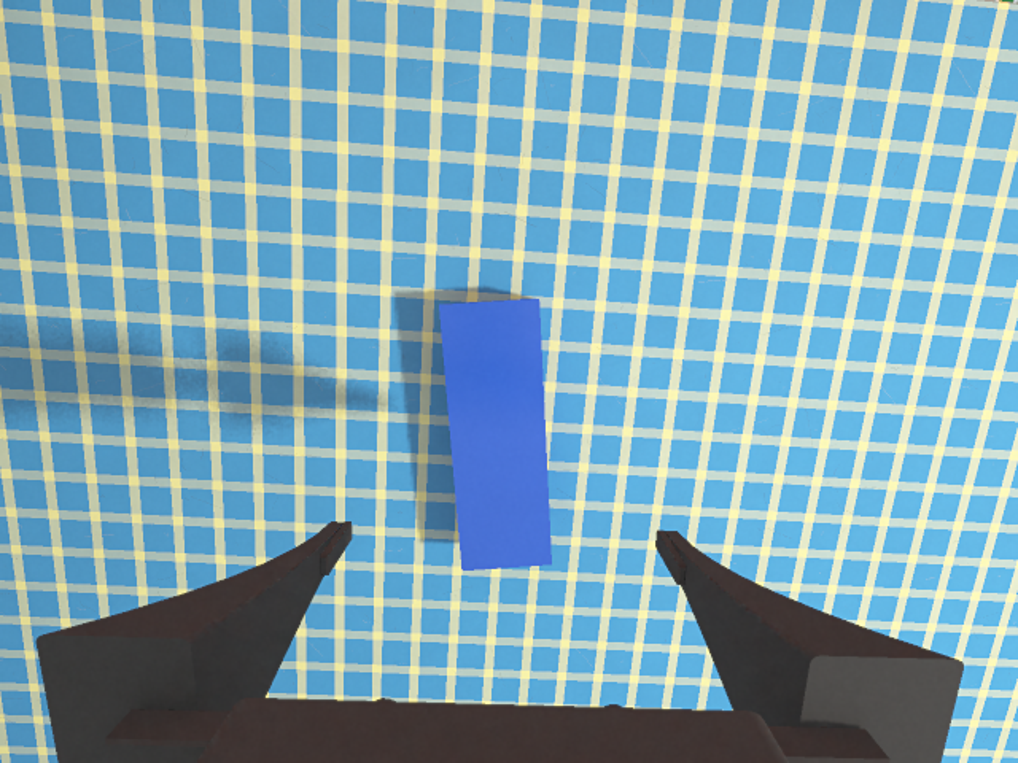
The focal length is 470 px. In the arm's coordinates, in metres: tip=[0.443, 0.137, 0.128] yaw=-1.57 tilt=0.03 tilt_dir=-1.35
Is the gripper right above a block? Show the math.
Block: pixel (498, 431)
Where the gripper would land: (501, 445)
Gap right in the image ≈ -0.001 m
Gap up in the image ≈ 0.007 m
Image right, in the arm's axes = (cos(yaw), sin(yaw)) = (cos(-1.57), sin(-1.57)) = (0.001, -1.000)
Image up, in the arm's axes = (-sin(yaw), cos(yaw)) = (1.000, 0.001)
Move = gap right * image right + gap up * image up = -0.001 * (0.001, -1.000) + 0.007 * (1.000, 0.001) = (0.007, 0.001) m
Goal = tip + move = (0.443, 0.137) + (0.007, 0.001) = (0.450, 0.138) m
Distance to move = sqrt(0.007^2 + 0.001^2) = 0.007 m
Lined up (within 0.02 m)? 0.007 < 0.02, so yes
